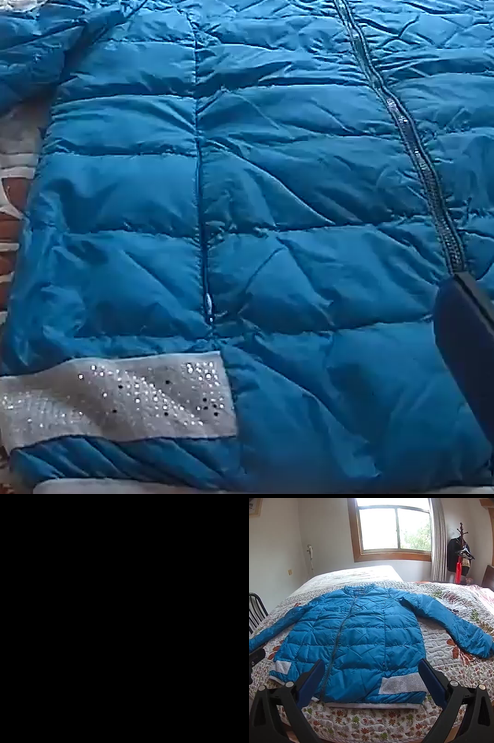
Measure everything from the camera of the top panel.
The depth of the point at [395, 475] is 8.0 inches.
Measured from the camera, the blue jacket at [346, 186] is 11.8 inches away.
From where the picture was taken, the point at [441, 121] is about 13.0 inches away.
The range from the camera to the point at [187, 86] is 14.7 inches.
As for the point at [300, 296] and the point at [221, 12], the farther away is the point at [221, 12].
